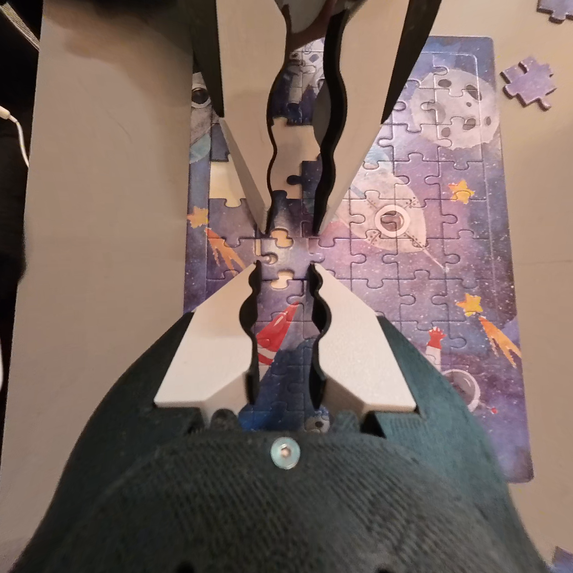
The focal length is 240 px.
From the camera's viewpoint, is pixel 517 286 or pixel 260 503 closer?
pixel 260 503

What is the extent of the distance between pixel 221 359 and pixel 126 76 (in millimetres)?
215

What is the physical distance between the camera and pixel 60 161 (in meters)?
0.162

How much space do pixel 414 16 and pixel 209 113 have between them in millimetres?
128

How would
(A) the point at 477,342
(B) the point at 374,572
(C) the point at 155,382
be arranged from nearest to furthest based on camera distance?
1. (B) the point at 374,572
2. (C) the point at 155,382
3. (A) the point at 477,342

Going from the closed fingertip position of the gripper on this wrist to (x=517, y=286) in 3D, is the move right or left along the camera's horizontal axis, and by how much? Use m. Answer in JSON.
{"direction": "right", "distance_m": 0.151}

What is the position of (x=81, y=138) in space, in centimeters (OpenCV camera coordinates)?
(-14.0, -10.1, 16.4)

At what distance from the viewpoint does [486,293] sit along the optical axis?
15.6cm

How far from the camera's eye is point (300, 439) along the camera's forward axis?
0.052 m

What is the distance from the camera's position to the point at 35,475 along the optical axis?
14.3cm

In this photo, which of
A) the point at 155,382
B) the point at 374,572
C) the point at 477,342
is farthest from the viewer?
the point at 477,342

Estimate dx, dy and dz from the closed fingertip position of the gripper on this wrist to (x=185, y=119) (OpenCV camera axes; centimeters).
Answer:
(-7.0, -10.1, 1.3)

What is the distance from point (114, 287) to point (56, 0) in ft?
0.706

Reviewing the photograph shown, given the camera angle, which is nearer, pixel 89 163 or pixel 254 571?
pixel 254 571

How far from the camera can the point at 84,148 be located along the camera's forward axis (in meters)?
0.163

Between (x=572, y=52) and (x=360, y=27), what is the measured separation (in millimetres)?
212

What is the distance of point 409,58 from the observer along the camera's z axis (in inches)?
3.89

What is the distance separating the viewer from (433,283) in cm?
15.7

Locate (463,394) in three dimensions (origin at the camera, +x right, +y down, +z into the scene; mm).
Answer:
(110, 67, 150)

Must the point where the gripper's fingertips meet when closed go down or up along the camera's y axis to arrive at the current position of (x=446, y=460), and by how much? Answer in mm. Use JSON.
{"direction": "down", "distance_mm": 52}

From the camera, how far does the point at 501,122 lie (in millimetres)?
169

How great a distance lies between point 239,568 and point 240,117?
5.20 inches

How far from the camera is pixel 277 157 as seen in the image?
6.47 inches

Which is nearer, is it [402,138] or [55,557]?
[55,557]

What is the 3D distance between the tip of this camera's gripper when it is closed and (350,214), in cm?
5.5

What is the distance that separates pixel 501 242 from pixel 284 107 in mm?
173

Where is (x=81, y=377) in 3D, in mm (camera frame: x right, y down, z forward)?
(-127, 57, 149)
